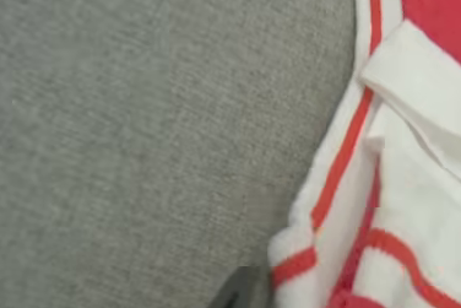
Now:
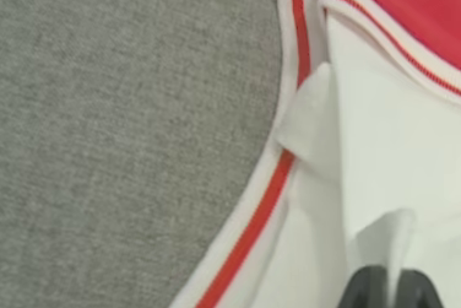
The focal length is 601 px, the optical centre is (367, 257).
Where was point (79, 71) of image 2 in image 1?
[173, 16]
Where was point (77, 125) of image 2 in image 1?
[169, 65]
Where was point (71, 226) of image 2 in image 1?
[158, 155]
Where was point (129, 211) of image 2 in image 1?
[209, 149]
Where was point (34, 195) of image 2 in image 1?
[128, 123]
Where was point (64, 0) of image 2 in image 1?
out of view
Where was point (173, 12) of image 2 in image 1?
out of view
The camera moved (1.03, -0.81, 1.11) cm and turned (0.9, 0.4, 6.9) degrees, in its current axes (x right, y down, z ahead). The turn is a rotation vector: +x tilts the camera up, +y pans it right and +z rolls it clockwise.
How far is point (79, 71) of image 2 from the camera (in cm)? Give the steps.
In image 1: (173, 16)
Lens distortion: small
Corrected for the turn = (173, 16) rotated by (-0.9, -0.4, -6.9) degrees = (143, 51)
Parallax in x = 143 - 79 = 64 px
Pixels from centre = 143 - 367 = -224 px
Depth = (focal length * move right - pixels from centre * move ahead) / parallax = (601 * 1.03 - (-224) * 1.11) / 64 = (619.03 - (-248.64)) / 64 = 867.67 / 64 = 13.6 cm
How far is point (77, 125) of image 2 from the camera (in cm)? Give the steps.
In image 1: (169, 65)
Lens distortion: small
Corrected for the turn = (169, 65) rotated by (-0.9, -0.4, -6.9) degrees = (144, 100)
Parallax in x = 144 - 77 = 67 px
Pixels from centre = 144 - 367 = -223 px
Depth = (focal length * move right - pixels from centre * move ahead) / parallax = (601 * 1.03 - (-223) * 1.11) / 67 = (619.03 - (-247.53)) / 67 = 866.56 / 67 = 12.9 cm
